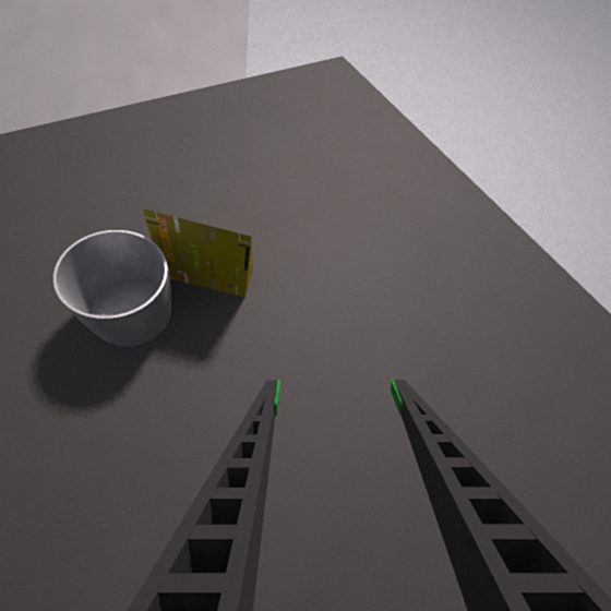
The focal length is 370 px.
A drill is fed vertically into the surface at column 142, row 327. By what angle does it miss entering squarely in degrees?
~86°.

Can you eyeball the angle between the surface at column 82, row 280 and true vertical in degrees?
~5°.

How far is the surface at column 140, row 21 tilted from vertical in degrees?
~0°.

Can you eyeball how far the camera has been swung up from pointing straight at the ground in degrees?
~30°.

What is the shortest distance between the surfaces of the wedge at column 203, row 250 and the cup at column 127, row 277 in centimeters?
~0.4 centimeters.

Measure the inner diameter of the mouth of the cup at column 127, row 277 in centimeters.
~6.8 centimeters.

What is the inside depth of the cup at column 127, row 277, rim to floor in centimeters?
~5.9 centimeters.

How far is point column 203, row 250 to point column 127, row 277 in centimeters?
~8.4 centimeters.

